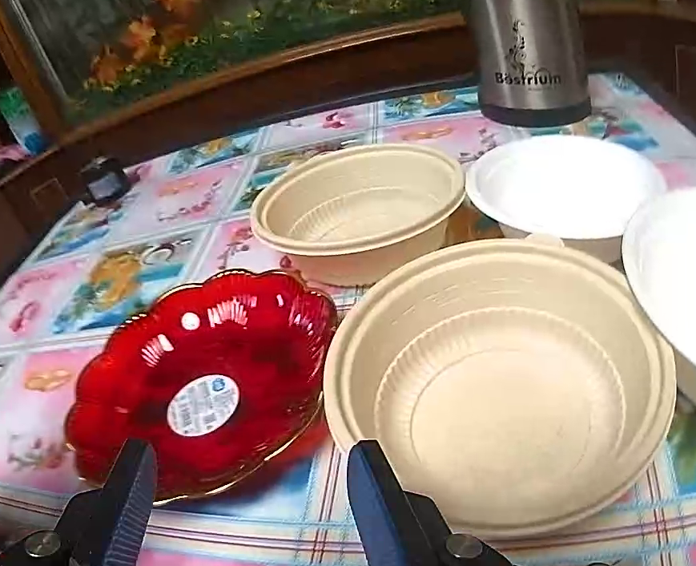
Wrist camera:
(1) Next: depth of the spot at pixel (362, 45) minus depth of the spot at pixel (58, 267).
A: 68cm B: 39cm
Solution: A: 68cm
(2) is the spot at pixel (62, 23) closer than 60cm to the camera
A: No B: Yes
Solution: A: No
(3) Which object, the spot at pixel (310, 173) or the spot at pixel (453, 291), has more distance to the camera?
A: the spot at pixel (310, 173) B: the spot at pixel (453, 291)
Solution: A: the spot at pixel (310, 173)
(4) How far back from the lens is the spot at pixel (58, 493)?
A: 34cm B: 23cm
Solution: B: 23cm
(5) Depth to the spot at pixel (535, 321), please.
A: 47cm B: 12cm C: 24cm D: 93cm
Solution: C: 24cm
(6) Give me the direct distance from the spot at pixel (62, 23) to the spot at pixel (453, 291).
A: 321cm B: 689cm C: 70cm D: 150cm
Solution: D: 150cm
(7) what is distance between the spot at pixel (310, 173) and the spot at pixel (58, 493)
A: 18cm B: 28cm
Solution: B: 28cm
